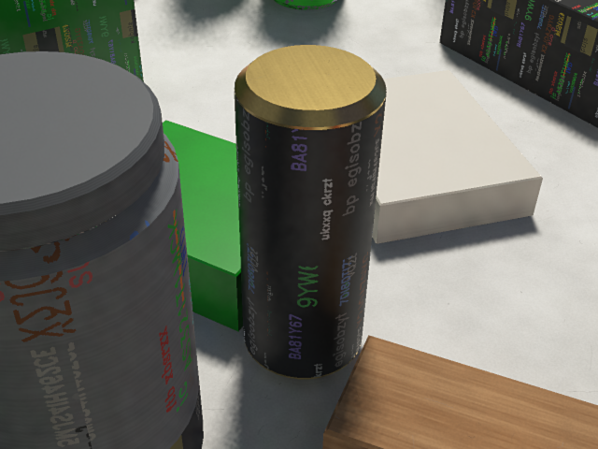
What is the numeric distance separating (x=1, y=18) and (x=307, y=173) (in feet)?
0.84

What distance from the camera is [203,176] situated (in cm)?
39.8

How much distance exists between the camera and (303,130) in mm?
262

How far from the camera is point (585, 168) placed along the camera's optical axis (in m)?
0.47

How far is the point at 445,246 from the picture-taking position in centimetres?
41.5

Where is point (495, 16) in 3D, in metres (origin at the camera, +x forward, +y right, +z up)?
(0.534, 0.130, 0.137)

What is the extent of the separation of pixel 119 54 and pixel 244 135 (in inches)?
9.72

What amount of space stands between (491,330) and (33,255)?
0.23 meters

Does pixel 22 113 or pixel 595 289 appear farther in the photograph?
pixel 595 289

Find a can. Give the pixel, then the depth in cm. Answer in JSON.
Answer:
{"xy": [306, 204], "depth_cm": 28.1}

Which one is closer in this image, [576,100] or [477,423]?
[477,423]

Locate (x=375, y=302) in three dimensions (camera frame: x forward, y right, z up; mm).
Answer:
(383, 36, -37)

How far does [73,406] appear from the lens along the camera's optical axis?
0.24 meters

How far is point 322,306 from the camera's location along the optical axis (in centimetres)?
31.5

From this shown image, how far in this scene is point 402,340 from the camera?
36.5cm

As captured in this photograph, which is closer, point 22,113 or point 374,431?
point 22,113

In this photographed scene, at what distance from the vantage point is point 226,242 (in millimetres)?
360

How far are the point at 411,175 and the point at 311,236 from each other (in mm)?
140
